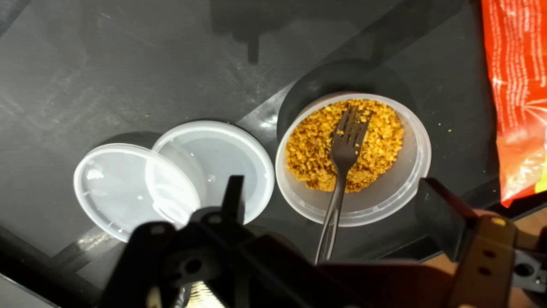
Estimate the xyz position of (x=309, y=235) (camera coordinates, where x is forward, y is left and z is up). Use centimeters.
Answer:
(33.8, -3.8, -8.7)

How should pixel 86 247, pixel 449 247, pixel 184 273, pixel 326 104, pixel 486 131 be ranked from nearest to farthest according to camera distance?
1. pixel 184 273
2. pixel 449 247
3. pixel 326 104
4. pixel 486 131
5. pixel 86 247

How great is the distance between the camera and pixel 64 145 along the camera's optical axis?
0.928 feet

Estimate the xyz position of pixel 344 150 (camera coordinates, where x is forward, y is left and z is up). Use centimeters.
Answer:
(26.5, -6.0, 0.4)

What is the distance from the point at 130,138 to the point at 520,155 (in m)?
0.320

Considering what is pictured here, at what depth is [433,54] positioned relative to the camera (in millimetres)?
245

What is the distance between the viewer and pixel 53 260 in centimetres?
35.6

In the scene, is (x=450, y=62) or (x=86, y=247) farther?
(x=86, y=247)

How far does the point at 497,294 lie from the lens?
73 millimetres

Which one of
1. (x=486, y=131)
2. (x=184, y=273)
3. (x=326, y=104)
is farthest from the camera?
(x=486, y=131)

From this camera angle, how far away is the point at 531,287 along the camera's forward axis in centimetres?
11.2

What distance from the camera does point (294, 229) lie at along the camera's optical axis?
1.093 ft

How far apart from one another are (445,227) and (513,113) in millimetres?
162

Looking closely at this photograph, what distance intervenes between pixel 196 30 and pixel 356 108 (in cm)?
13.8

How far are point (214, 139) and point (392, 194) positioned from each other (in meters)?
0.162

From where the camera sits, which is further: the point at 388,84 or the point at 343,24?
the point at 388,84

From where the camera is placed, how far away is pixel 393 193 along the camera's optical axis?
26.7 cm

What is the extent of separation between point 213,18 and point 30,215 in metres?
0.279

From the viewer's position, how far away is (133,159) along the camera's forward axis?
28.2 centimetres

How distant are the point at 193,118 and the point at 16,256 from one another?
0.897ft

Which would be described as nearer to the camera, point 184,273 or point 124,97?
point 184,273

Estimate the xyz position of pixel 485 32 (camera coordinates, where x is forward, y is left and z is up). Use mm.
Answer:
(230, -155, 90)

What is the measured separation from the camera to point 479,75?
0.830ft
